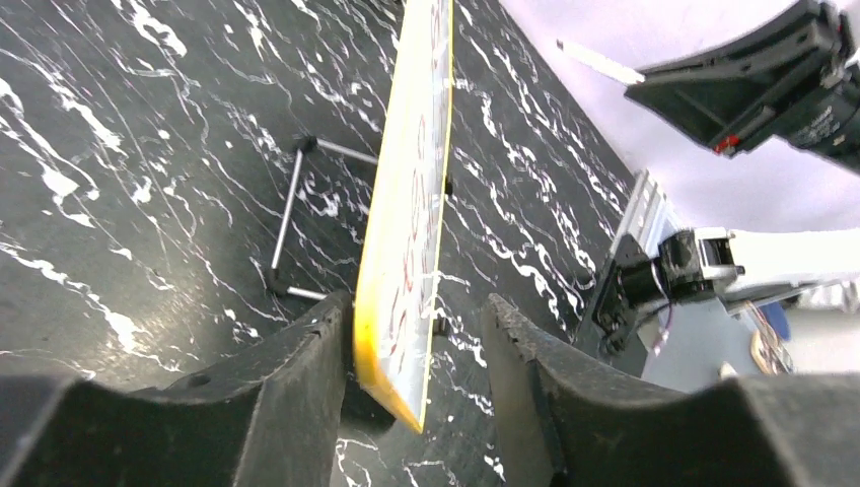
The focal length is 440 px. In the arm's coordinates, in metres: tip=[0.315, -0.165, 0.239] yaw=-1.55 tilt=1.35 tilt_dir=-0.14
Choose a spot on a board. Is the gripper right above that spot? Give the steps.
Board: pixel (383, 271)
Where the gripper would land: (400, 306)
Offset right in the picture ≈ -0.020 m
Offset up in the picture ≈ 0.001 m
Picture right, in the arm's axes = (cos(yaw), sin(yaw)) = (cos(-1.55), sin(-1.55)) = (0.021, -1.000)
Picture up, in the arm's axes = (-sin(yaw), cos(yaw)) = (1.000, 0.021)
Move = offset right * picture right + offset up * picture up = -0.020 * (0.021, -1.000) + 0.001 * (1.000, 0.021) = (0.001, 0.020) m
New position = tip + move = (0.315, -0.165) + (0.001, 0.020) = (0.316, -0.145) m
Distance to move = sqrt(0.001^2 + 0.020^2) = 0.02002 m
Lined up (within 0.02 m)? 0.02002 >= 0.02, so no
